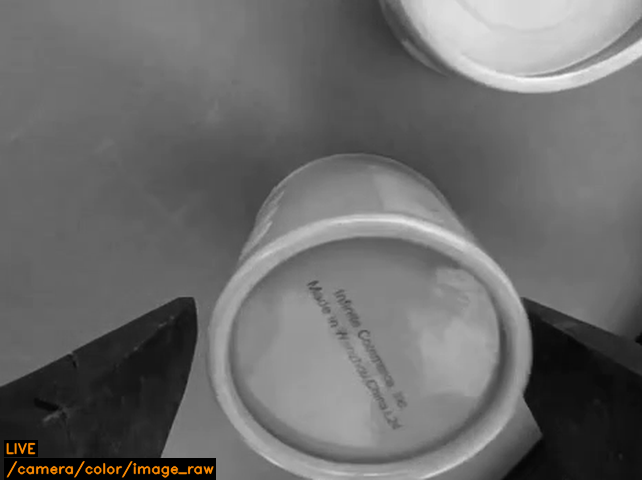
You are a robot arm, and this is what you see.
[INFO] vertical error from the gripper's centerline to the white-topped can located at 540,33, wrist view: up 6.5 centimeters
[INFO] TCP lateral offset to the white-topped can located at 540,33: right 3.7 centimeters
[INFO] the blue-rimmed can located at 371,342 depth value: 9.3 centimeters
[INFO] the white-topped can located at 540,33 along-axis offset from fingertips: 0.9 centimeters
